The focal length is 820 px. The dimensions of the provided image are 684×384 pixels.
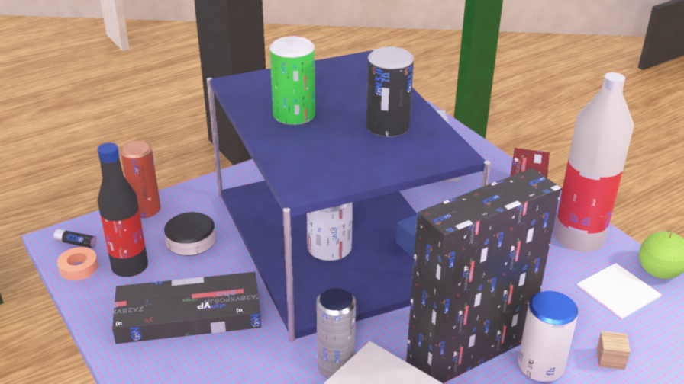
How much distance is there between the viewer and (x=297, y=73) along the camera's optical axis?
3.952 feet

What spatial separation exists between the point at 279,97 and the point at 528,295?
0.466 m

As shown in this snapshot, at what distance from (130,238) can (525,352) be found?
0.628 metres

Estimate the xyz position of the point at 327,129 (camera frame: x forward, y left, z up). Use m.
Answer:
(1.252, 0.022, 0.096)

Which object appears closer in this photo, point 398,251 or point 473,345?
point 473,345

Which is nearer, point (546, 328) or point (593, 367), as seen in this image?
point (546, 328)

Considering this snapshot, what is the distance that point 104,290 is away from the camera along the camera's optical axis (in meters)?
1.313

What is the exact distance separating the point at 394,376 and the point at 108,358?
42.1 cm

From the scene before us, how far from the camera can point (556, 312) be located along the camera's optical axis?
1.104 meters

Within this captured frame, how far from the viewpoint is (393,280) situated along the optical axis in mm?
1316

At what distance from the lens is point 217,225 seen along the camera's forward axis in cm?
145.3

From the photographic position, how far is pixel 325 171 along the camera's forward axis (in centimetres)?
115.8

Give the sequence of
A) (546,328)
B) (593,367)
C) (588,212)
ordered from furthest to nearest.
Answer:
(588,212) > (593,367) > (546,328)

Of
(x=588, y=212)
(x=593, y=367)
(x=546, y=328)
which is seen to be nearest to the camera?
(x=546, y=328)

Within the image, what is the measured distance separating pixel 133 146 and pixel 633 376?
88.0cm

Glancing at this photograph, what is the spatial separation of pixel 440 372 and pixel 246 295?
32.1 centimetres

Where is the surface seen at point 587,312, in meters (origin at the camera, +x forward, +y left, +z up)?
(1.280, -0.383, -0.187)

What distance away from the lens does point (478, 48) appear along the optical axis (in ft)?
9.306

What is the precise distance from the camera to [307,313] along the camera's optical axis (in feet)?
4.114

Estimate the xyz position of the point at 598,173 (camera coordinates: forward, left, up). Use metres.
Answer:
(1.304, -0.407, 0.030)

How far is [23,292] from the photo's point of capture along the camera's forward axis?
2.624m

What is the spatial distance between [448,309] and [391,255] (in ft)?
0.996
